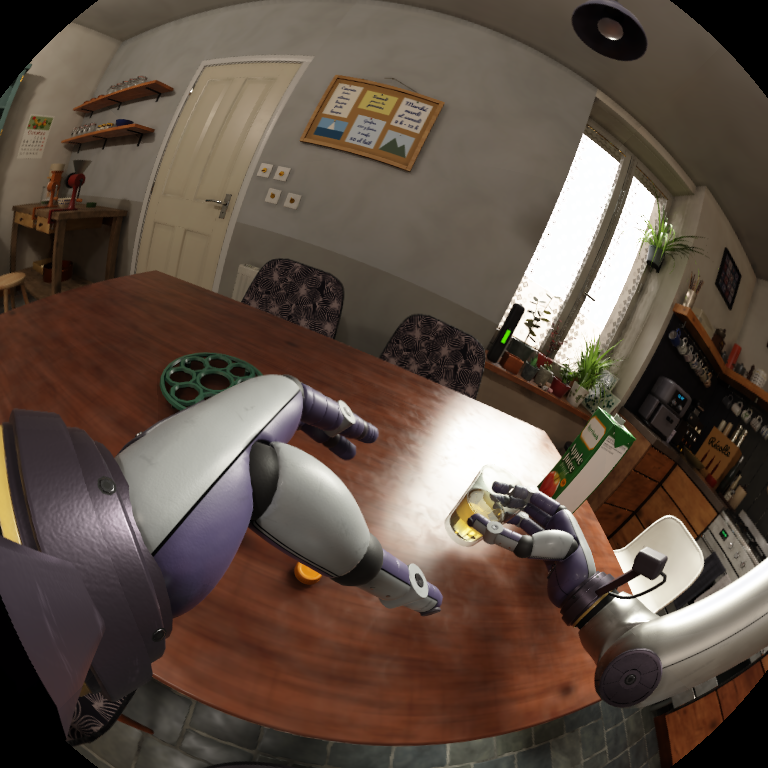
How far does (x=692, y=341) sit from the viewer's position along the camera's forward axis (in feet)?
3.53

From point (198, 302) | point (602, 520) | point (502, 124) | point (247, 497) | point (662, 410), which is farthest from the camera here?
point (602, 520)

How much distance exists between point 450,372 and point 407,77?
5.082ft

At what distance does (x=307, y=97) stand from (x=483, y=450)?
1.80 m

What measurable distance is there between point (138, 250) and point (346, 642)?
2.35m

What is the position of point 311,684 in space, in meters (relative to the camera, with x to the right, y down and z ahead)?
(-0.058, 0.242, 0.136)

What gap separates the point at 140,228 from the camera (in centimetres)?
126.8

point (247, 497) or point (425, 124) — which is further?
point (425, 124)

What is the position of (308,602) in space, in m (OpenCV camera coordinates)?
(-0.070, 0.202, 0.207)

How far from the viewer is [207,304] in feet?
2.18

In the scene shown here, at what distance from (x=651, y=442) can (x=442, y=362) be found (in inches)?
51.02

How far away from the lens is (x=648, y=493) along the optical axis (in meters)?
1.23

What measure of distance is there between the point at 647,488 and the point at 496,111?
7.697 ft

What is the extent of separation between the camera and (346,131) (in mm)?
1030

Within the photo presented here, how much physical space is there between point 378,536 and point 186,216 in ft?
6.38

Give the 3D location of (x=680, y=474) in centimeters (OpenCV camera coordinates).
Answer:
(184.7, 56.4, 104.6)

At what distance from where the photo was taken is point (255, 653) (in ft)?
0.47

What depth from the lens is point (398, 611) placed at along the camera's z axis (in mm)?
228

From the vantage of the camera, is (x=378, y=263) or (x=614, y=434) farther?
(x=378, y=263)

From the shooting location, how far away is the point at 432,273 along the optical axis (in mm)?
1320

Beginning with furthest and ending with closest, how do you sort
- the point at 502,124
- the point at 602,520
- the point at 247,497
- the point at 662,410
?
the point at 602,520 > the point at 662,410 > the point at 502,124 > the point at 247,497

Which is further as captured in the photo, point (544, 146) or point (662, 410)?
point (662, 410)

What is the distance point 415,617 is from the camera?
22.7 centimetres
